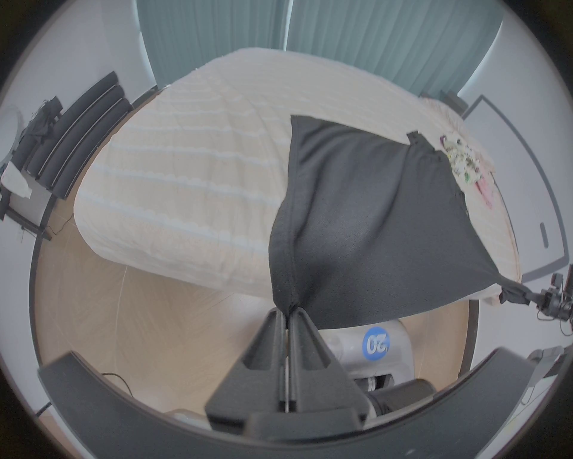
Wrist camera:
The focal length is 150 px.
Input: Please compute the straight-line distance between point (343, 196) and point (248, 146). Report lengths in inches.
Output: 8.1 in
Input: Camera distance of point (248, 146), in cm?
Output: 28.5 cm
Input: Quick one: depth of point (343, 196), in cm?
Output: 23.9 cm
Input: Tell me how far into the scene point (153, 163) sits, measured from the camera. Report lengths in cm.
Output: 24.6 cm
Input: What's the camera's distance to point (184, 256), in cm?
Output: 21.4 cm
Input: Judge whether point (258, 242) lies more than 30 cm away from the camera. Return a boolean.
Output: False
